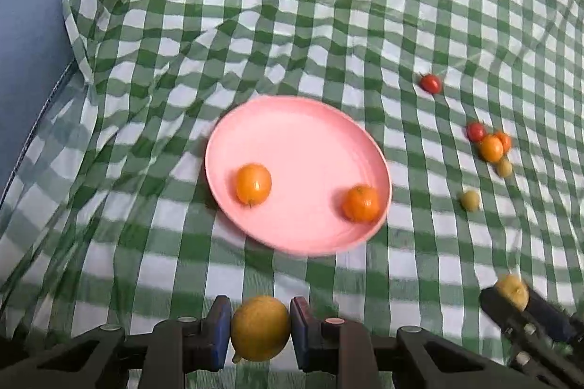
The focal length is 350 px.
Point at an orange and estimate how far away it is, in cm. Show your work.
Pixel: (254, 179)
Edges: (253, 163), (253, 205)
Size in the image = 205 − 163 = 42 px
Real size ≈ 4.0 cm
Depth = focal length × real size / size in the image = 350 × 4.0 / 42 = 33.3 cm
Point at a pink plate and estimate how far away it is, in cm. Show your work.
Pixel: (314, 151)
Edges: (206, 149), (389, 202)
Size in the image = √((389 − 206)² + (202 − 149)²) = 191 px
Real size ≈ 19.8 cm
Depth = focal length × real size / size in the image = 350 × 19.8 / 191 = 36.3 cm
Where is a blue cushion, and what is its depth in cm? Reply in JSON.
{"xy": [12, 90], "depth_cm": 25.8}
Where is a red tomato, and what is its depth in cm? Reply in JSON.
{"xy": [475, 130], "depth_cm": 44.9}
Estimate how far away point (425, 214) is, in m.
0.38
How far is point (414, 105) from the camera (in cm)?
46.7
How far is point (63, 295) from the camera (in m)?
0.27
